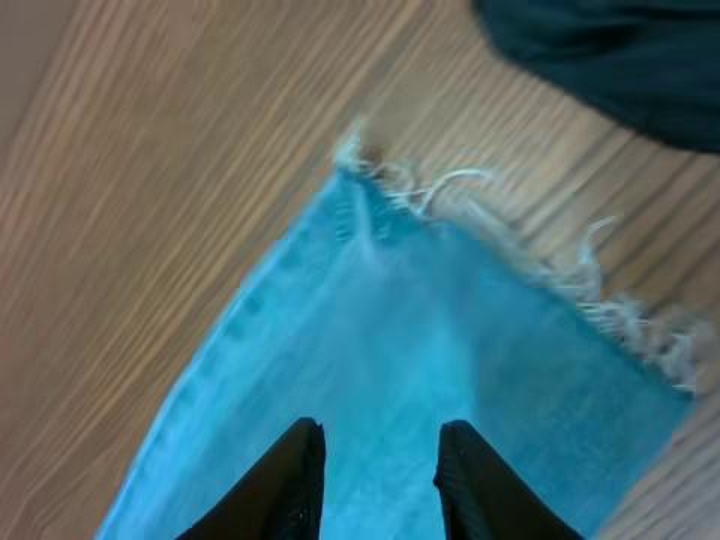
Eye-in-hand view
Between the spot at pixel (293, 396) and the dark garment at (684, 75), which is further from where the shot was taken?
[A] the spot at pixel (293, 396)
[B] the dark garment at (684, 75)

A

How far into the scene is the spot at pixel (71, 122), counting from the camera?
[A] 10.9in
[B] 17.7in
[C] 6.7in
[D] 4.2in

A

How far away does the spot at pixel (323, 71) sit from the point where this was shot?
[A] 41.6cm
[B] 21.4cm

B

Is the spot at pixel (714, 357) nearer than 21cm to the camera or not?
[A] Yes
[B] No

A

